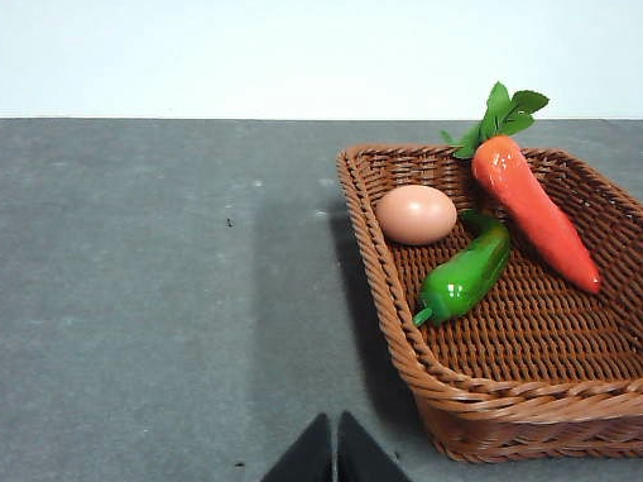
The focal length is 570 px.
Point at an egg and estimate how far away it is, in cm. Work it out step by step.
Location: (417, 214)
Edge pixels: (416, 185), (416, 244)
Size in pixels = 244 − 185 = 59 px
Real size ≈ 4.3 cm
Depth = focal length × real size ÷ size in pixels = 570 × 4.3 ÷ 59 = 41.5 cm
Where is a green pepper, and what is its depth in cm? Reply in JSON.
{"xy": [456, 284], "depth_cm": 32.8}
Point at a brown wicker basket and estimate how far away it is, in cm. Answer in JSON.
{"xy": [551, 368], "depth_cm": 31.5}
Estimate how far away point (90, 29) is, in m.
0.611
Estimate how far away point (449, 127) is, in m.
0.722
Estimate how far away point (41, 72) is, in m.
0.625
